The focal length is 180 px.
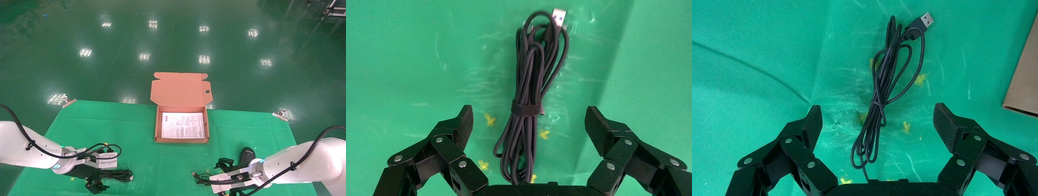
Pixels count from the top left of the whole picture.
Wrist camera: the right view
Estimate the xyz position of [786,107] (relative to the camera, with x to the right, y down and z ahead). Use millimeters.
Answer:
(-80, 8, 179)

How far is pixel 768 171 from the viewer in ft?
0.301

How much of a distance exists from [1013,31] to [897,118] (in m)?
0.173

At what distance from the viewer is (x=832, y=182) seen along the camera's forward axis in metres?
0.071

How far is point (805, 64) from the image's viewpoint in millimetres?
172

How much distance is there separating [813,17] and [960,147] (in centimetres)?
15.7

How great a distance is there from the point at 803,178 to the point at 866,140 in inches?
3.96

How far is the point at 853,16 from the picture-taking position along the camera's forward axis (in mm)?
170

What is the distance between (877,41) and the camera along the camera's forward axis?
181 millimetres

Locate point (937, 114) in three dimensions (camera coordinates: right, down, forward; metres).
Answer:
(0.058, 0.012, 0.144)

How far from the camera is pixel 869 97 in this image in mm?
194

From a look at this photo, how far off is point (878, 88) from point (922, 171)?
0.142m

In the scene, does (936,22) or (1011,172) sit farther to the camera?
(936,22)

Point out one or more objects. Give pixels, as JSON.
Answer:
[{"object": "mouse cord", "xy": [887, 82]}]

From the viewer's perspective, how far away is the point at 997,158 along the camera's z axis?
0.093m

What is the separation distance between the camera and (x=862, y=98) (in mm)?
192

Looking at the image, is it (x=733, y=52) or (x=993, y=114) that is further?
(x=993, y=114)
